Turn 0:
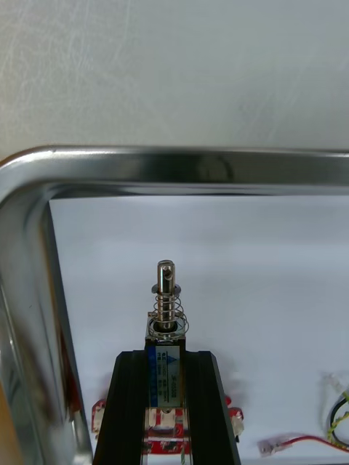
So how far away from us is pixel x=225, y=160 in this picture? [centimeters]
9.6 centimetres
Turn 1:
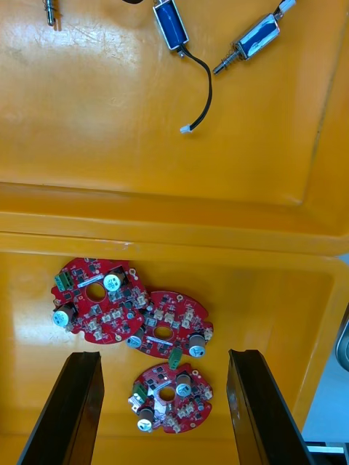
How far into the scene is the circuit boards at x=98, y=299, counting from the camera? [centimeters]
27.7 centimetres
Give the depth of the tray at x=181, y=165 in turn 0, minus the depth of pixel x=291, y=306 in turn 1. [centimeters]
-17.2 centimetres
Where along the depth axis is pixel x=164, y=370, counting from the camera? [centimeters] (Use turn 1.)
31.3 centimetres
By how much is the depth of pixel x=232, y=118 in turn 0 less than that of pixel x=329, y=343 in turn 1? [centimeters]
11.0 centimetres
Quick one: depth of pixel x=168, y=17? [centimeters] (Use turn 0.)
10.7 centimetres
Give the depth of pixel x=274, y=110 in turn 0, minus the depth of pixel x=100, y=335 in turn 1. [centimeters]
-15.2 centimetres
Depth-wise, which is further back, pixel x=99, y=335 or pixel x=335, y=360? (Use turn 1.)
Pixel x=335, y=360
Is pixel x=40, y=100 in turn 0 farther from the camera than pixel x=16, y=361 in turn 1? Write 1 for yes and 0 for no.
0
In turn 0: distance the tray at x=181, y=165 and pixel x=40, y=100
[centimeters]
6.7 centimetres
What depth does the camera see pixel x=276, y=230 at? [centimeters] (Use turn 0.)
13.9 centimetres
